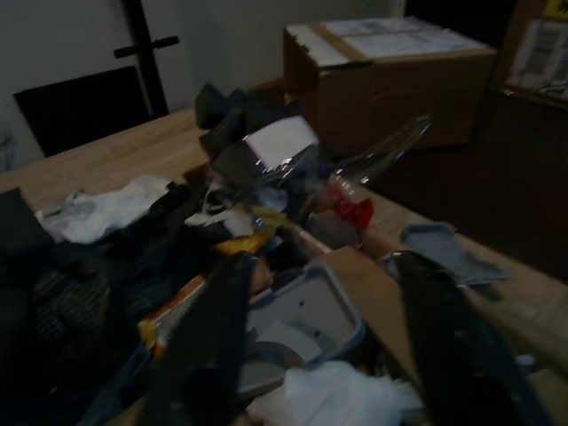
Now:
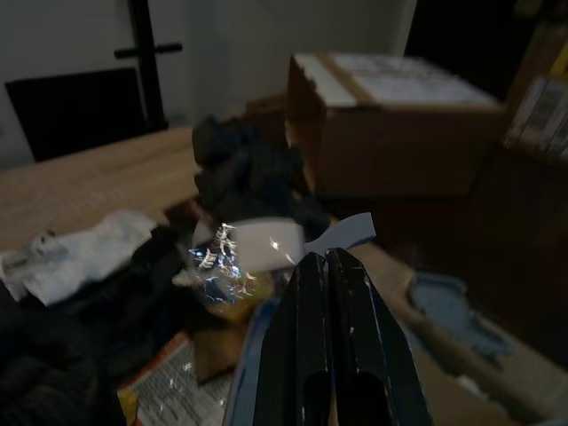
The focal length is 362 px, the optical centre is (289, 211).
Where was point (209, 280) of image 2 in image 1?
[222, 219]
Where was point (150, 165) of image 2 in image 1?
[159, 145]
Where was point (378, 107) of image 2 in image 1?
[370, 63]
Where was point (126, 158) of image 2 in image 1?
[136, 141]
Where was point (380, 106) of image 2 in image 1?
[371, 61]
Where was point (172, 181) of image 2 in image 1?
[181, 156]
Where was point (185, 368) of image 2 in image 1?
hidden
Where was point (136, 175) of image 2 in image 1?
[147, 154]
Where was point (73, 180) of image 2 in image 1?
[90, 165]
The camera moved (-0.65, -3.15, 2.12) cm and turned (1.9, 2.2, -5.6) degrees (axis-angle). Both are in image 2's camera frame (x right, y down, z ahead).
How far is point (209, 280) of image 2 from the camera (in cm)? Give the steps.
Same point in image 1: (222, 219)
Lens distortion: small
Without the rotation = (222, 219) rotated by (-1.9, -2.2, 5.6) degrees = (206, 224)
Disparity in y = 224 − 280 = -56 px
Pixels from centre = 224 − 211 = 13 px
Depth = (focal length × move down − pixels from centre × move ahead) / disparity = (362 × (-3.15) − 13 × 2.12) / (-56) = (-1140.3 − 27.56) / (-56) = -1167.86 / (-56) = 20.9 cm
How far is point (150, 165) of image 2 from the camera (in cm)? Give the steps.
Same point in image 1: (159, 145)
Lens distortion: small
Without the rotation = (159, 145) rotated by (-1.9, -2.2, 5.6) degrees = (151, 143)
Disparity in y = 143 − 165 = -22 px
Pixels from centre = 143 − 211 = -68 px
Depth = (focal length × move down − pixels from centre × move ahead) / disparity = (362 × (-3.15) − (-68) × 2.12) / (-22) = (-1140.3 − (-144.16)) / (-22) = -996.14 / (-22) = 45.3 cm
